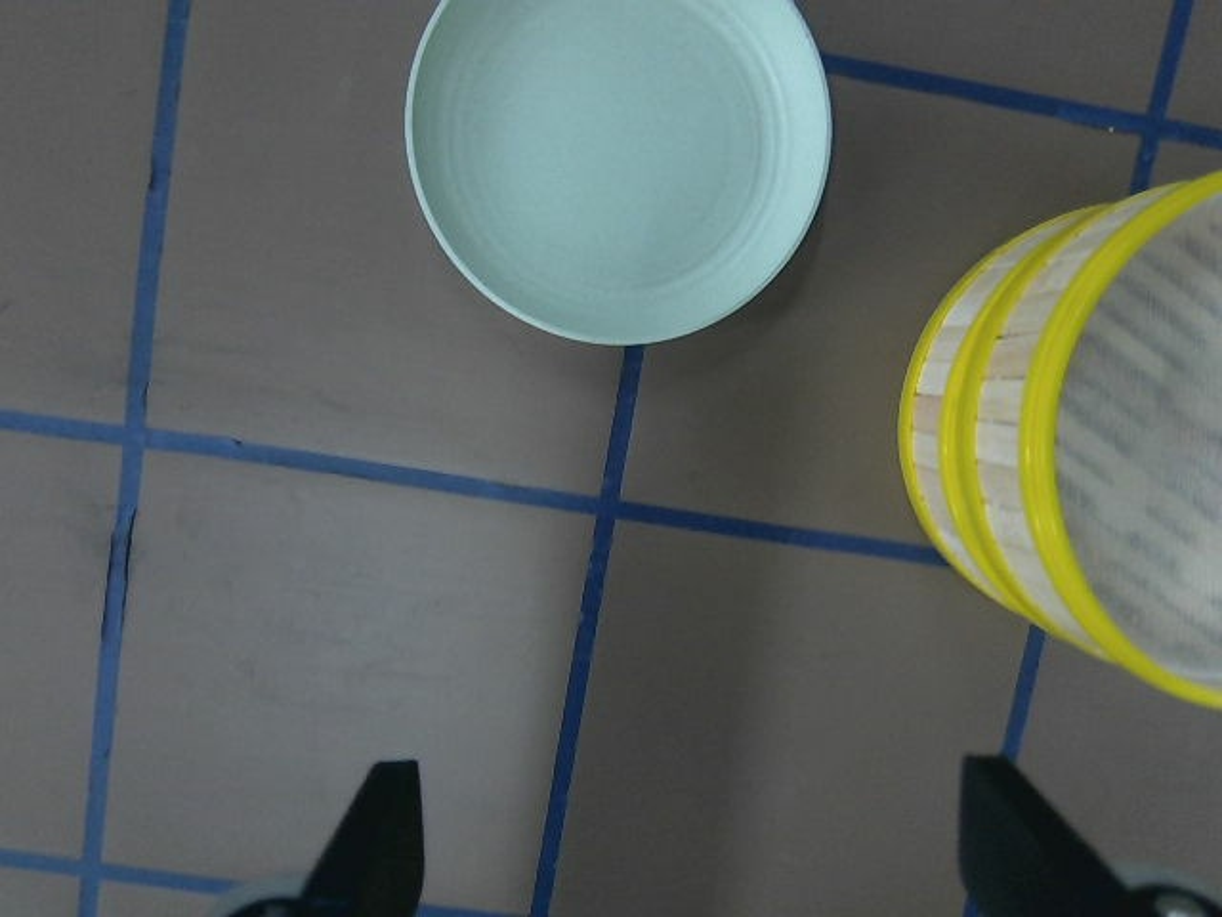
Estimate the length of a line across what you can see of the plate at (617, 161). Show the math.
Real size ≈ 19.4 cm
Opposite edges: (411, 171), (825, 171)
Size in the image = 825 - 411 = 414 px
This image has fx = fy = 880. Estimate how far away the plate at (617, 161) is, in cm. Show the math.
Distance from the camera = focal length · real size / size in the image = 880 · 19.4 / 414 = 41.2 cm
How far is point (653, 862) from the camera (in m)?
0.482
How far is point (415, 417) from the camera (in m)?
0.449
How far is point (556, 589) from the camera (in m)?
0.462
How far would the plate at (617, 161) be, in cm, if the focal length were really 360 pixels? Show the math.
Distance from the camera = focal length · real size / size in the image = 360 · 19.4 / 414 = 16.9 cm
